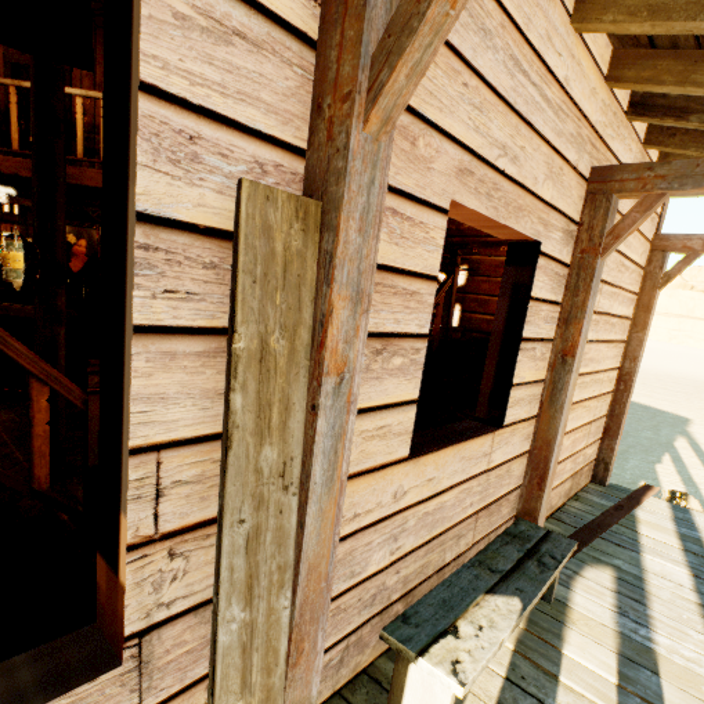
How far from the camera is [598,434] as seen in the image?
16.5 feet

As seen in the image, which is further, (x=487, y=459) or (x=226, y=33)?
(x=487, y=459)

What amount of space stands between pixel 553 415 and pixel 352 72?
275 cm

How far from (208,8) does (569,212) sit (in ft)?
8.36

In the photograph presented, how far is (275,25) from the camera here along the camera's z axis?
1160 mm

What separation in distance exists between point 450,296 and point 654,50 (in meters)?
2.62

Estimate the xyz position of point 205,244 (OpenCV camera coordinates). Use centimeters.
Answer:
(-37, -26, 111)

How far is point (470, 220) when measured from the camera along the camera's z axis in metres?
2.31

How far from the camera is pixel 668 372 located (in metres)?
27.0

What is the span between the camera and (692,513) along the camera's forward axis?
4683 mm

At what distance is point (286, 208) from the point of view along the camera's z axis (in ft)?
3.92

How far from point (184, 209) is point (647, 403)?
660 inches

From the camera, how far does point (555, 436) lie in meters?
3.21

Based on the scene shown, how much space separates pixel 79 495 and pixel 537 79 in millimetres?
4021

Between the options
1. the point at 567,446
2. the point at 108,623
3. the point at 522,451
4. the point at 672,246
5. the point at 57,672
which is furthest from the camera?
the point at 672,246

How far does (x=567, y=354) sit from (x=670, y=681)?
1.94 meters

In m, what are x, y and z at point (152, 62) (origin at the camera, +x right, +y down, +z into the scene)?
(-0.42, -0.60, 0.96)

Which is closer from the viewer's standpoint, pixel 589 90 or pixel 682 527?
pixel 589 90

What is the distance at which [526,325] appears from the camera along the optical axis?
2.78 meters

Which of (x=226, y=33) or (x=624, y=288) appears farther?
(x=624, y=288)

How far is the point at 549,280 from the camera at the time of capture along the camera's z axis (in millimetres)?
2925

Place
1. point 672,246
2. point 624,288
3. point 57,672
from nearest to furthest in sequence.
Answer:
1. point 57,672
2. point 624,288
3. point 672,246

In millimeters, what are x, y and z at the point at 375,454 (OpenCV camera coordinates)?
(96, 434, 1829)
